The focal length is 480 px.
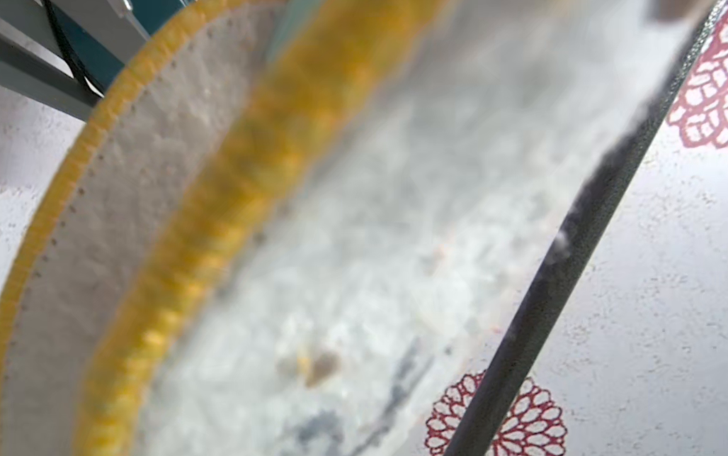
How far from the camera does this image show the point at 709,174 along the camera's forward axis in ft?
2.318

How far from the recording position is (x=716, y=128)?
0.706 m

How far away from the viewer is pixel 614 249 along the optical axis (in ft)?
2.297

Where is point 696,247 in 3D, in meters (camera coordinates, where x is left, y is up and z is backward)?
(-0.371, -0.029, -0.708)

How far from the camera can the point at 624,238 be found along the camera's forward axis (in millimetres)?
700

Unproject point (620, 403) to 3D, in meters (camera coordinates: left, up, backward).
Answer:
(-0.307, -0.213, -0.707)

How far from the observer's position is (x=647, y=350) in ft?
2.321

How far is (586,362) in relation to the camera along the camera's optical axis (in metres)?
0.702

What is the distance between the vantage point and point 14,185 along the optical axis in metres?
0.314

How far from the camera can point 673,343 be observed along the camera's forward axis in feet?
2.327

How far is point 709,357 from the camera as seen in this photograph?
71.3cm

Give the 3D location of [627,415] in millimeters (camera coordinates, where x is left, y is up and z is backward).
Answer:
(-316, -227, -708)
